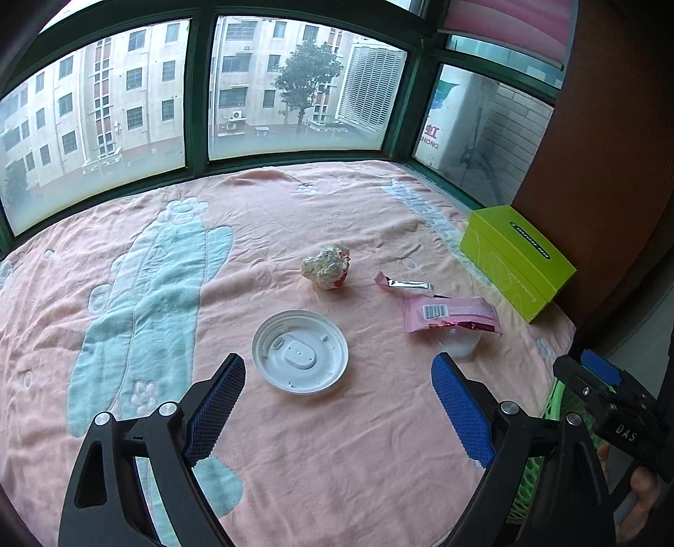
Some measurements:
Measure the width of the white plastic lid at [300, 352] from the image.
Looks like 3.8 in.
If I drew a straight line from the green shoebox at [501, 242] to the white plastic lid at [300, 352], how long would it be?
Around 14.3 in, point to point.
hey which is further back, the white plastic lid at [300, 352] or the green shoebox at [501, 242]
It would be the green shoebox.
